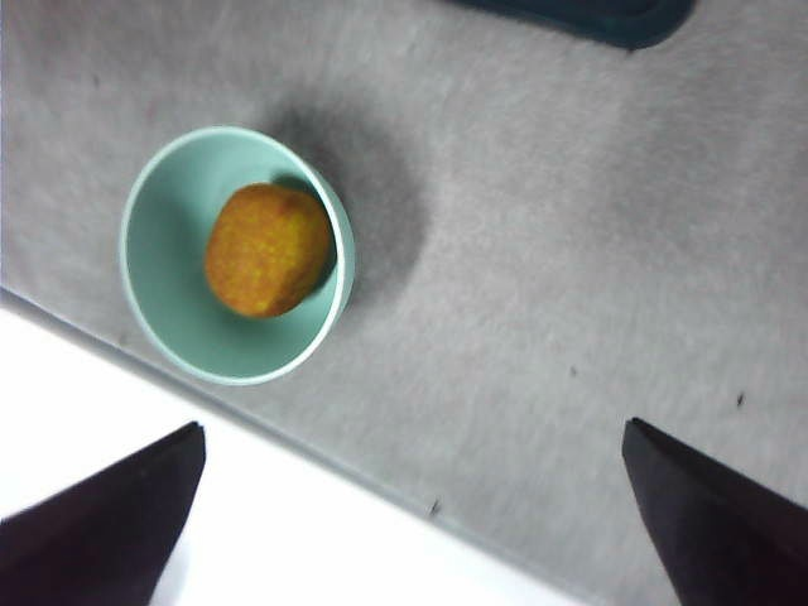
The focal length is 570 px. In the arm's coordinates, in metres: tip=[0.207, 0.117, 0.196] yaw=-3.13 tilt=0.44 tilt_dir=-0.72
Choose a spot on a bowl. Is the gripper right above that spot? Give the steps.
Bowl: at (178, 196)
Spot straight below the gripper: (527, 334)
Gap right in the image ≈ -0.174 m
Gap up in the image ≈ 0.068 m
Image right, in the arm's axes = (cos(yaw), sin(yaw)) = (cos(-3.13), sin(-3.13)) = (-1.000, -0.012)
Image up, in the arm's axes = (-sin(yaw), cos(yaw)) = (0.012, -1.000)
Move = gap right × image right + gap up × image up = -0.174 × (-1.000, -0.012) + 0.068 × (0.012, -1.000) = (0.175, -0.066) m
New position = tip + move = (0.207, 0.117) + (0.175, -0.066) = (0.382, 0.051) m
Length of the move = √(0.175² + (-0.066)²) = 0.187 m
Lined up (within 0.02 m)? 0.187 ≥ 0.02, so no
